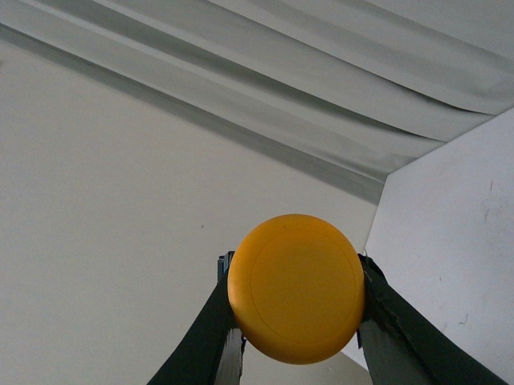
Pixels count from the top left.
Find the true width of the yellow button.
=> 3.5 centimeters
